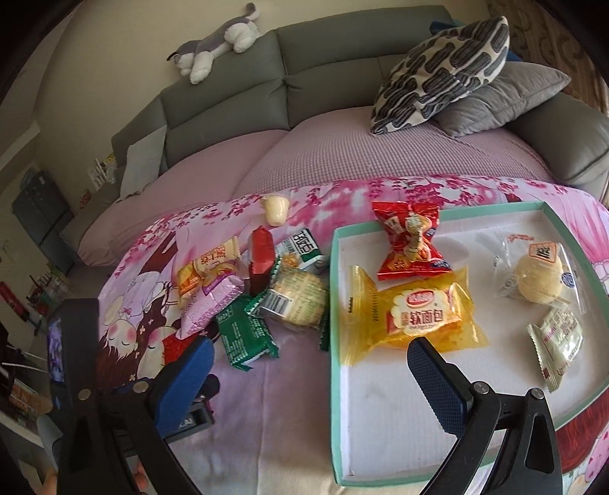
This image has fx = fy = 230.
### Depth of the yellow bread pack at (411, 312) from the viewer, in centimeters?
14.2 cm.

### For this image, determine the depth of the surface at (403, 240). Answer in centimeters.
21.0 cm.

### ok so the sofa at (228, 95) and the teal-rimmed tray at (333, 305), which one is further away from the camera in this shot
The sofa.

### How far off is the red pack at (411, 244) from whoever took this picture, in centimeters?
19.4 cm.

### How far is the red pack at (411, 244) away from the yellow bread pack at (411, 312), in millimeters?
77 mm.

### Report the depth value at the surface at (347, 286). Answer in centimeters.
22.5 cm.

